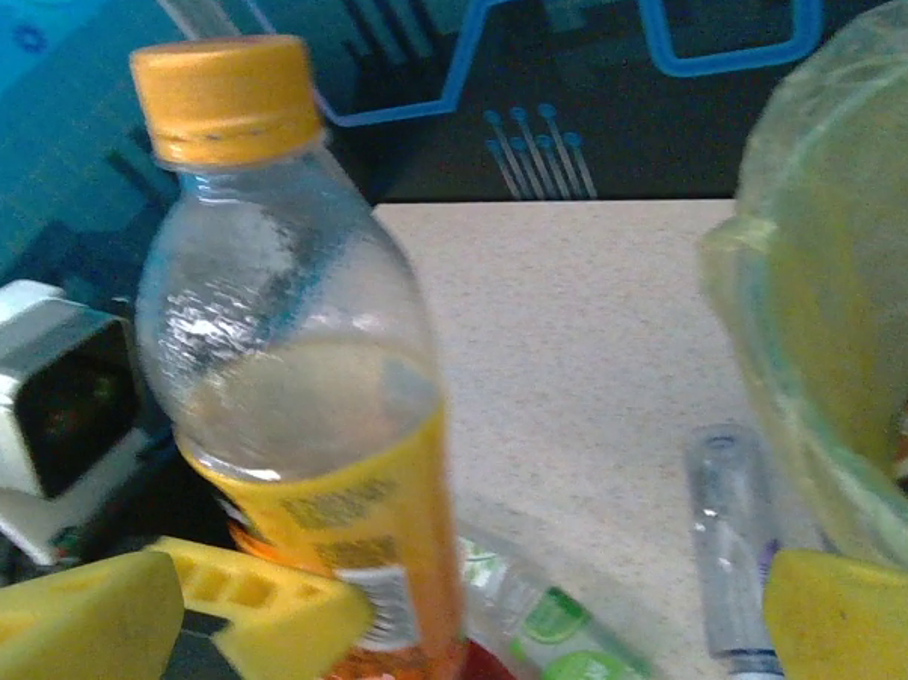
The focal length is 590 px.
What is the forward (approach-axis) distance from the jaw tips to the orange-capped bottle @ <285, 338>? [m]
0.04

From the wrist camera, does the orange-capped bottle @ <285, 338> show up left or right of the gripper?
left

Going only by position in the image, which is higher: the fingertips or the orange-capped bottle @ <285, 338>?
the orange-capped bottle @ <285, 338>

